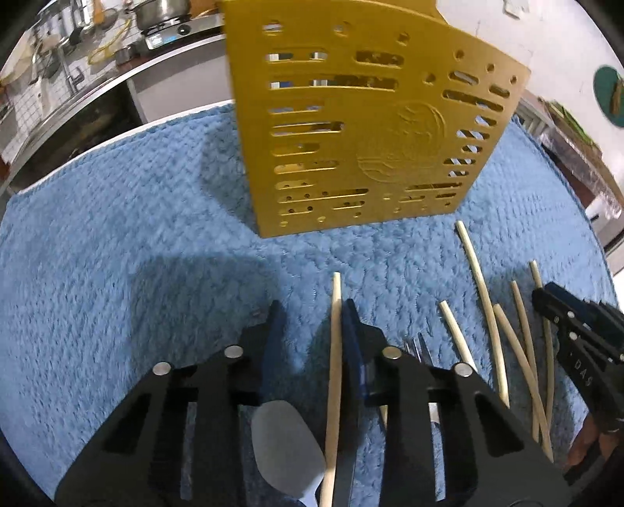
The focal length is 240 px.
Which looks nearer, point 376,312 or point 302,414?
point 302,414

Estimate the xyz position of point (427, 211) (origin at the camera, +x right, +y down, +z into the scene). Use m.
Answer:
(0.084, -0.027, 0.160)

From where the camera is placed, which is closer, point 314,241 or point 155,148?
point 314,241

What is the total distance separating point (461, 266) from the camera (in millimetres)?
144

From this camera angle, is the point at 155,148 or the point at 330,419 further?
the point at 155,148

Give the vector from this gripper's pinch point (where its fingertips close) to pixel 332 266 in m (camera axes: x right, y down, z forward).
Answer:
(0.012, -0.024, 0.010)

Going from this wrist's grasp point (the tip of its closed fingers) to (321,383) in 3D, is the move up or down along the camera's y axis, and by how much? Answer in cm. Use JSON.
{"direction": "down", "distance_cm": 3.3}

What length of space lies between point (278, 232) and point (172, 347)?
0.307 ft

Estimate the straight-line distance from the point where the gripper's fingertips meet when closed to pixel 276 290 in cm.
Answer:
2.3

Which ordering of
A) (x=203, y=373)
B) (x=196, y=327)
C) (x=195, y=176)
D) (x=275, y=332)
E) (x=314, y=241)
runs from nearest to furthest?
(x=203, y=373) → (x=275, y=332) → (x=196, y=327) → (x=314, y=241) → (x=195, y=176)

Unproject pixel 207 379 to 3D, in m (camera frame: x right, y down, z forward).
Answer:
(-0.033, 0.041, 0.063)

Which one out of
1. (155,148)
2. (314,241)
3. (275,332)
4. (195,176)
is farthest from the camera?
(155,148)

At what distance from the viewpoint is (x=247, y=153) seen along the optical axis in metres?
0.093

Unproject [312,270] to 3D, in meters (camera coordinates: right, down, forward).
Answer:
(0.000, 0.012, 0.139)

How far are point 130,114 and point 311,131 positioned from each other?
95.3 centimetres

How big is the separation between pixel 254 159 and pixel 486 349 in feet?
0.566

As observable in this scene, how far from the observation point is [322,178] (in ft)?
0.377

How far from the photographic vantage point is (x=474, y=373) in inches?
2.37

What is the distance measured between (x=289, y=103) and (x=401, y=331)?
0.406ft

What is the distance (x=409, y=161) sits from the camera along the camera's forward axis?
0.374ft

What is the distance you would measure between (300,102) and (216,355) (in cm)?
9.6

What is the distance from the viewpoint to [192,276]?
132mm

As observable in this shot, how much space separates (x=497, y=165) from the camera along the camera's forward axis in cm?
21.5

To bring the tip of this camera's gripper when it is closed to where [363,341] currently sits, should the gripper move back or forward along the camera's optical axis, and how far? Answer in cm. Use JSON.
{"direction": "back", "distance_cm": 4.4}

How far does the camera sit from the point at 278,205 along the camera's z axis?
12.6 cm

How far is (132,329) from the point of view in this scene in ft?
0.366

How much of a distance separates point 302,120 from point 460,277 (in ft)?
0.448
